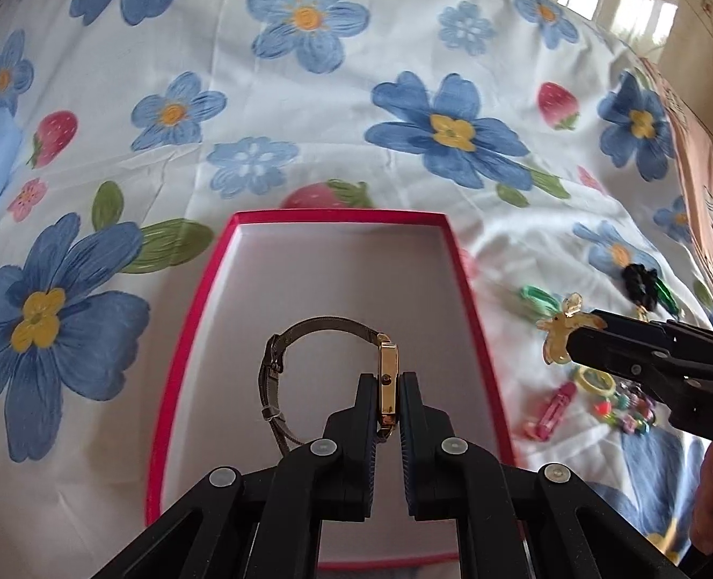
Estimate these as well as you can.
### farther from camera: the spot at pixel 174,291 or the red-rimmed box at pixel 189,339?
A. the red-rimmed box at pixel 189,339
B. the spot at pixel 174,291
B

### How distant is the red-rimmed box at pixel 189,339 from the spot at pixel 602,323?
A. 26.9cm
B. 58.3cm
A

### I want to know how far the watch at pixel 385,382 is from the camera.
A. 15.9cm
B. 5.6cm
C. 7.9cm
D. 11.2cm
D

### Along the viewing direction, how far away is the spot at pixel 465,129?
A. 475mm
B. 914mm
A

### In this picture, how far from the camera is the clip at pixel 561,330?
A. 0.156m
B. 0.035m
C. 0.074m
A

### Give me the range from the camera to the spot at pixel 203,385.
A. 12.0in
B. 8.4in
B

